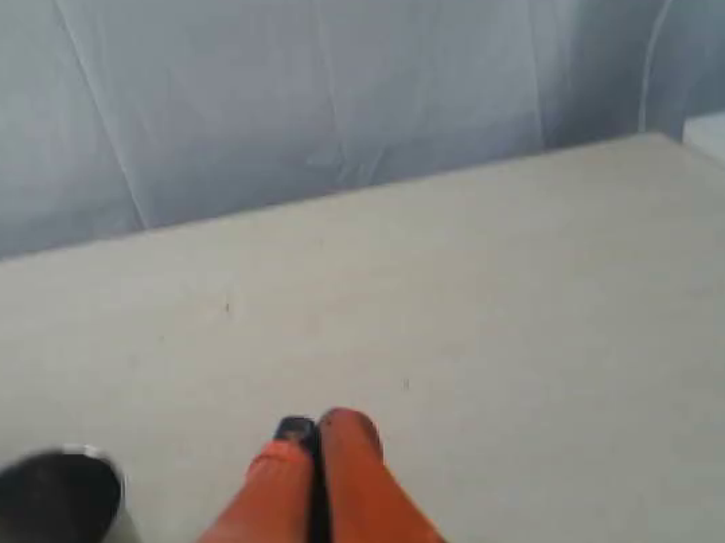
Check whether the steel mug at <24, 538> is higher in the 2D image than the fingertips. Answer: No.
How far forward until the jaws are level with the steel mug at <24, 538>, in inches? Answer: Approximately 5.9 in.
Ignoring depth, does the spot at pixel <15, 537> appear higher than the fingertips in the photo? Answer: No.
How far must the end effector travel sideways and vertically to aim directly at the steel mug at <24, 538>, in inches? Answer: Left by 5.3 in, down by 5.7 in.
